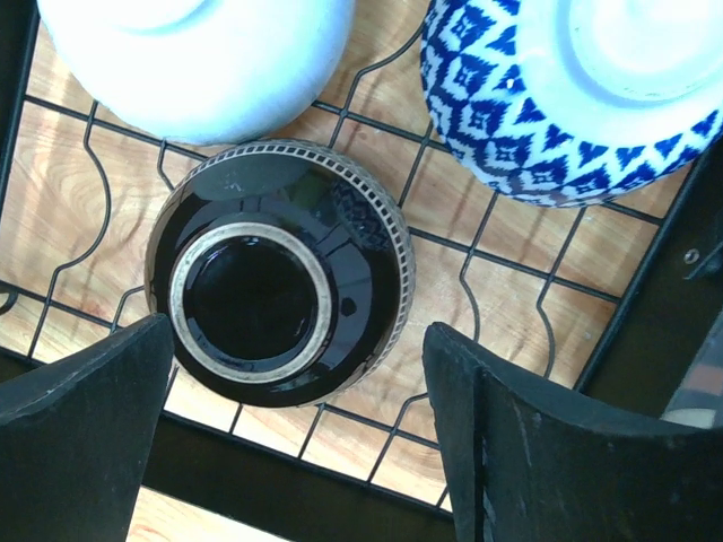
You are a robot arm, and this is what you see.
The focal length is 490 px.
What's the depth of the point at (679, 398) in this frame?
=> 18.9 centimeters
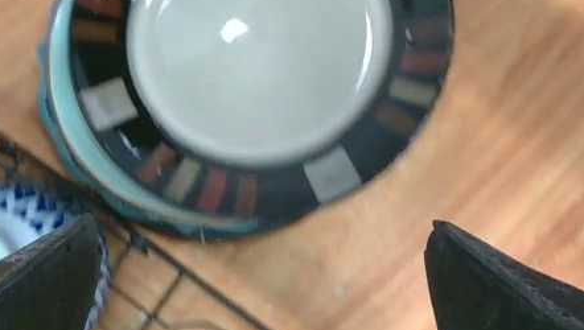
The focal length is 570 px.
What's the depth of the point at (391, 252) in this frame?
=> 37.8 centimeters
